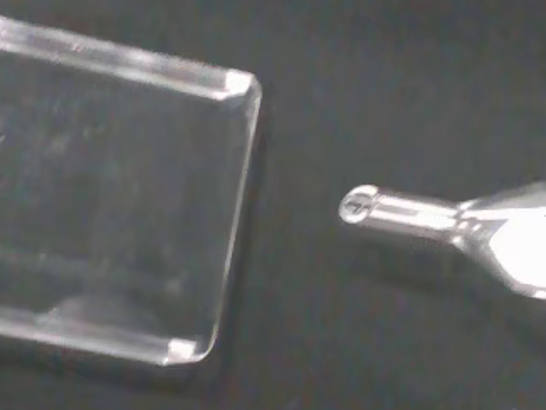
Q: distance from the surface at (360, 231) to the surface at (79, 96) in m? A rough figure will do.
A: 0.10
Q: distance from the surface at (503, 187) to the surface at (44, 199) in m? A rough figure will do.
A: 0.15
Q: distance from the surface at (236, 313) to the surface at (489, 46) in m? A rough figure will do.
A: 0.14
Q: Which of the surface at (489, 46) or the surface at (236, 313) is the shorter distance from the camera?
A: surface at (236, 313)
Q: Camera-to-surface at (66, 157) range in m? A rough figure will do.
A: 0.32
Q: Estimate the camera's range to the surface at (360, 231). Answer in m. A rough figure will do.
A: 0.33
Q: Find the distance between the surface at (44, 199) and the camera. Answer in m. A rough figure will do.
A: 0.31
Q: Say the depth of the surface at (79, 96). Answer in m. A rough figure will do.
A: 0.33
